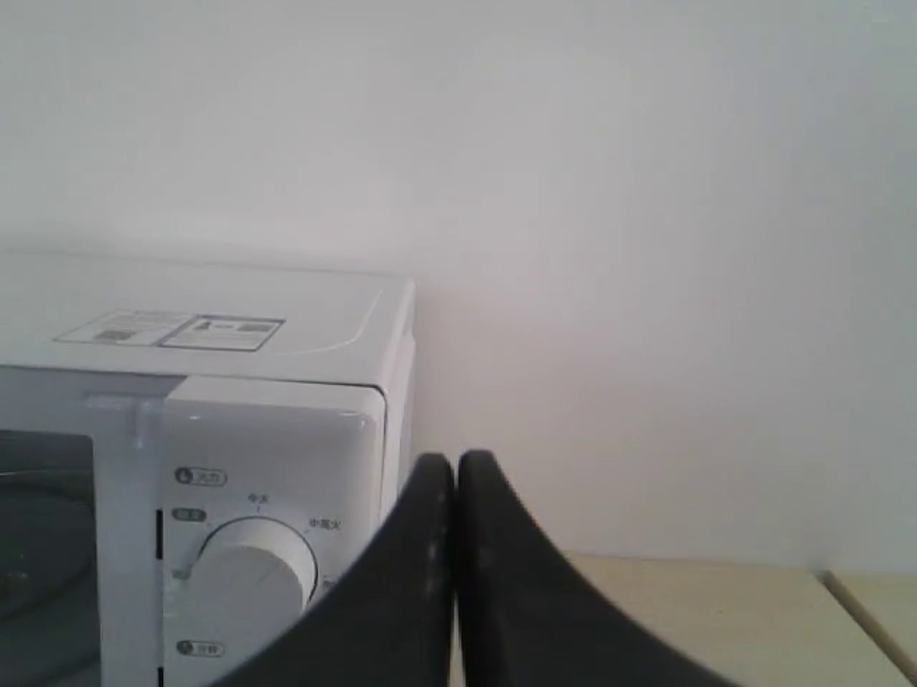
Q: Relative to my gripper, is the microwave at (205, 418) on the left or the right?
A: left
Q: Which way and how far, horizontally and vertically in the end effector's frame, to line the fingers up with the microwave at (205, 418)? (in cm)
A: left by 9.3 centimeters, then down by 5.9 centimeters
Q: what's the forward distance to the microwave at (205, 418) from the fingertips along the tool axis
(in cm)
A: about 13.8 centimeters
